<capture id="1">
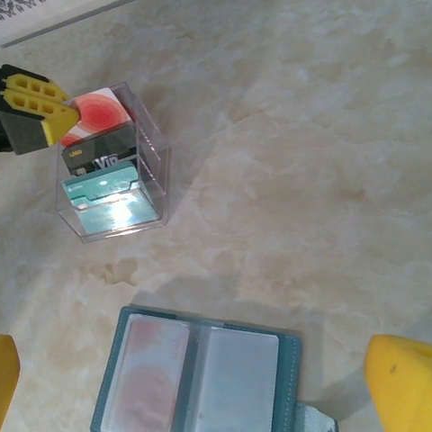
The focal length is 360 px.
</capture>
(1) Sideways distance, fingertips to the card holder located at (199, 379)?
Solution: Right by 0.7 centimetres
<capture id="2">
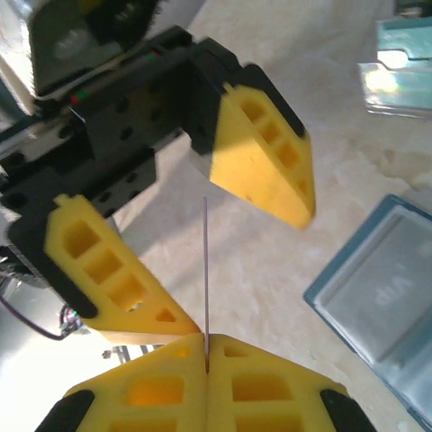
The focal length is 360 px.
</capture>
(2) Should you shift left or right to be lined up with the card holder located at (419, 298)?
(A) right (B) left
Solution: A
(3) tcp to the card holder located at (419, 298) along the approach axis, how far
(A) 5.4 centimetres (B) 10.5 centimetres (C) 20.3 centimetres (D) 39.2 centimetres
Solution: B
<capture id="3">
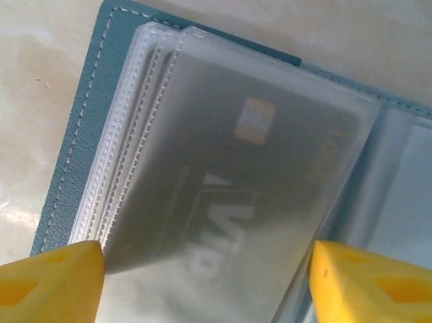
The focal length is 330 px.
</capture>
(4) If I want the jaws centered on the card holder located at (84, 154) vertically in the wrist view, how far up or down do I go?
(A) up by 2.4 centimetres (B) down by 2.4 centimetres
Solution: A
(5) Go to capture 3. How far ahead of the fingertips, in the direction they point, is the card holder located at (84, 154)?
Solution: 1.7 centimetres
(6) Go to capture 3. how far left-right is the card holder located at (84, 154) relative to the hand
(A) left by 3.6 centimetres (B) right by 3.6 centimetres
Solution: A
